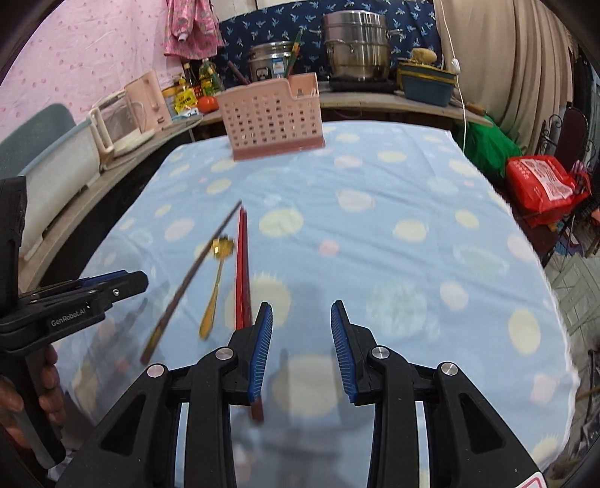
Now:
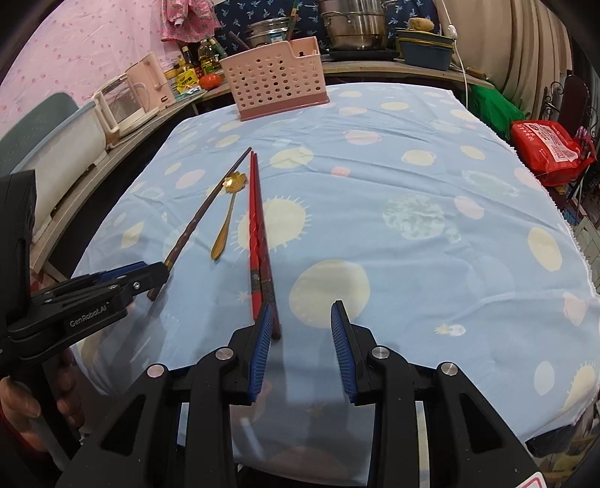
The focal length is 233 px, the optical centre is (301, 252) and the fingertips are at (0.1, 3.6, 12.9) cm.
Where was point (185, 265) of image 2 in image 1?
[173, 338]
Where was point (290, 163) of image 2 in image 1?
[279, 230]
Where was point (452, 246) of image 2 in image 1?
[431, 342]
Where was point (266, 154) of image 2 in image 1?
[256, 215]
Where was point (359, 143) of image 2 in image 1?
[351, 209]
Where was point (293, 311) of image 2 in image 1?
[275, 400]
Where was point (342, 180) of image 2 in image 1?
[330, 259]
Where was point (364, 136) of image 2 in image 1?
[357, 200]
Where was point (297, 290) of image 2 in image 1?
[279, 383]
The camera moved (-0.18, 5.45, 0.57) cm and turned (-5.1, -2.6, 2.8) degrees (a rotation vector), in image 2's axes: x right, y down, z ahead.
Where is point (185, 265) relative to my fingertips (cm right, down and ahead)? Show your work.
In image 1: (173, 338)
Lens distortion: too large to triangulate
Estimated depth ≈ 18.7 cm
Right of the camera ≈ -10.3 cm
Down from the camera ≈ 1.1 cm
Offset = (right, down, depth) - fingertips = (-10.3, 1.1, 18.7) - (0.1, 3.6, 12.9) = (-10.4, -2.5, 5.8) cm
Would the fingertips close on that exact spot? no
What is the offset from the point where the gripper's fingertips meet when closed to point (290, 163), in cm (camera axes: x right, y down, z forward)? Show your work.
In image 1: (279, 230)
Lens distortion: too large to triangulate
Estimated depth ≈ 25.2 cm
Right of the camera ≈ -1.3 cm
Down from the camera ≈ -10.2 cm
Offset = (right, down, depth) - fingertips = (-1.3, -10.2, 25.2) - (0.1, 3.6, 12.9) = (-1.4, -13.8, 12.3) cm
Would the fingertips close on that exact spot? no
